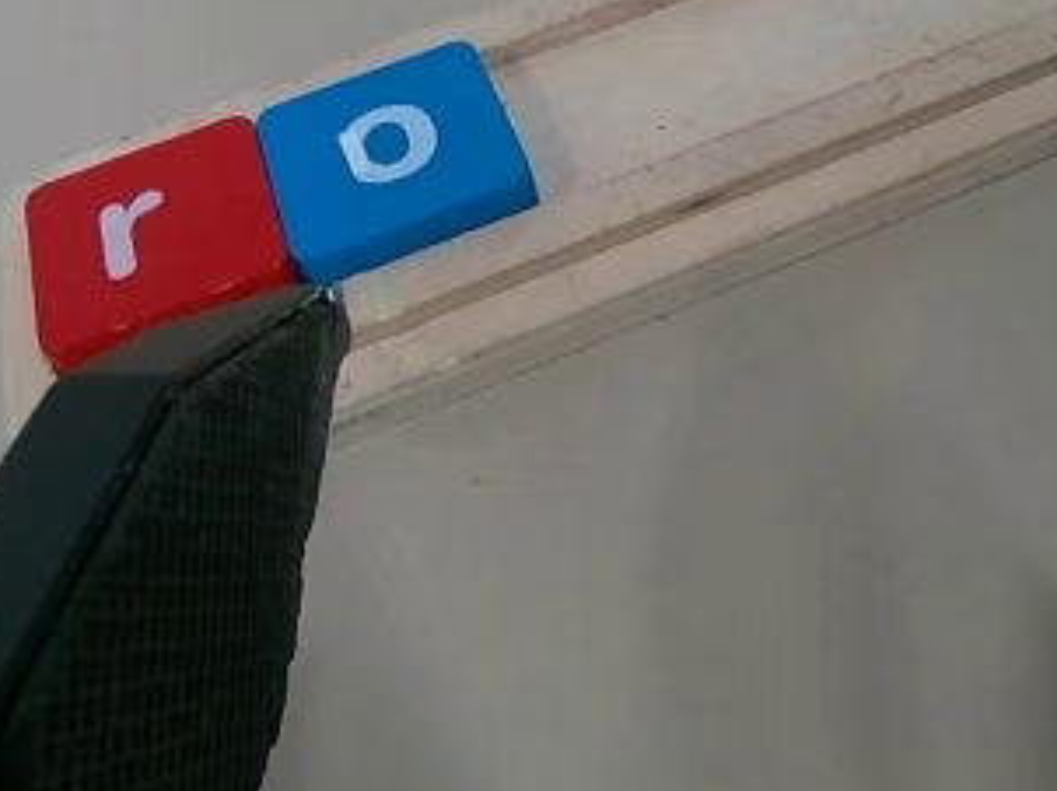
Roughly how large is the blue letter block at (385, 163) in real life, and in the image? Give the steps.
True size ≈ 3.1 cm
Endpoints: (277, 203), (510, 118)
Size in pixels = sqrt((510 - 277)^2 + (203 - 118)^2) = 248 px
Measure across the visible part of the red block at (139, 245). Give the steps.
True size ≈ 3.1 cm
Endpoints: (34, 284), (271, 198)
Size in pixels = sqrt((271 - 34)^2 + (284 - 198)^2) = 252 px
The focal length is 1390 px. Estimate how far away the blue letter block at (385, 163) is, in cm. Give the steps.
Distance = focal length * true size / size in pixels = 1390 * 3.1 / 248 = 17.4 cm
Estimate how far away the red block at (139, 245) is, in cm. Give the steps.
Distance = focal length * true size / size in pixels = 1390 * 3.1 / 252 = 17.1 cm
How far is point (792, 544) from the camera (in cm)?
14.2
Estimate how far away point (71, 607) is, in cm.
6.2
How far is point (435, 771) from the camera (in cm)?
12.9
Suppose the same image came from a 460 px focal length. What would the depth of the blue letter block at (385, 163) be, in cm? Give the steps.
Distance = focal length * true size / size in pixels = 460 * 3.1 / 248 = 5.8 cm
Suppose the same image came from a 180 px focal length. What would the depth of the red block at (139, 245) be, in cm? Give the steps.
Distance = focal length * true size / size in pixels = 180 * 3.1 / 252 = 2.2 cm
